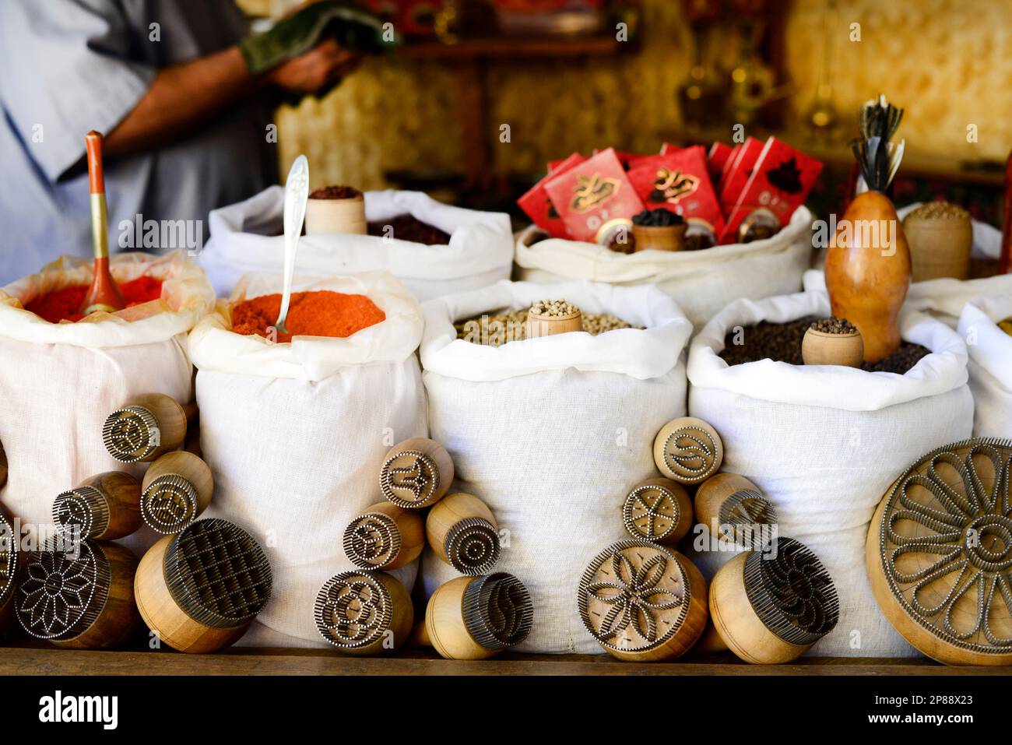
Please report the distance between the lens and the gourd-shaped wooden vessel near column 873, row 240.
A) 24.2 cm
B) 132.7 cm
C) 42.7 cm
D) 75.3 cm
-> B)
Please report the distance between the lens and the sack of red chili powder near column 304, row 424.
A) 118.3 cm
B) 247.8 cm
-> A)
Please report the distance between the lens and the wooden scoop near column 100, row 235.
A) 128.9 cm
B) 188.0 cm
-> A)
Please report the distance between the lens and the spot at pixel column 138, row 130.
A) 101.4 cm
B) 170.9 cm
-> B)
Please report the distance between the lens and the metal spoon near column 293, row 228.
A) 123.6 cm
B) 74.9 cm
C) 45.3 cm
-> A)
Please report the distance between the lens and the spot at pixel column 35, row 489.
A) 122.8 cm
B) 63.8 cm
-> A)
